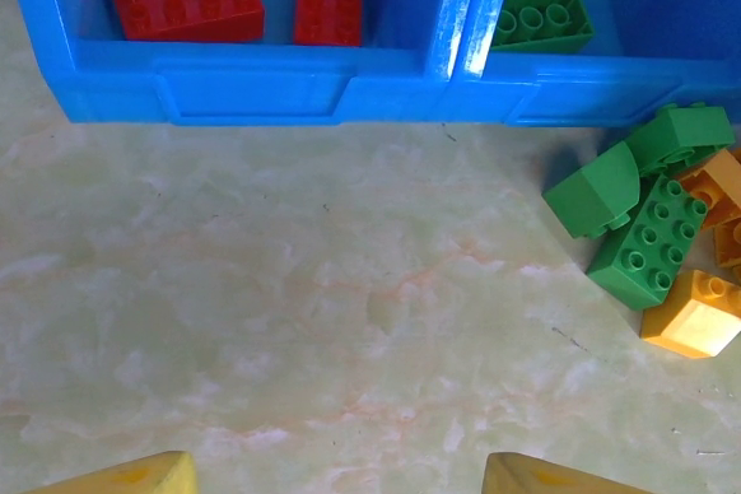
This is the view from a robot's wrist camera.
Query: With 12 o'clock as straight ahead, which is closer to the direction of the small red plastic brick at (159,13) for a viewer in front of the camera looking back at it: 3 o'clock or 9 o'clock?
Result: 3 o'clock
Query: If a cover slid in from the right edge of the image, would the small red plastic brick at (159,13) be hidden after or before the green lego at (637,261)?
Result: after
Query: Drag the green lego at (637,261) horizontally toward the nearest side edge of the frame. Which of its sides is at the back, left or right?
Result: left
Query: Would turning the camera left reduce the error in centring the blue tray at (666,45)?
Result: no
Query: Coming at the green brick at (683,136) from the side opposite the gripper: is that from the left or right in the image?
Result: right
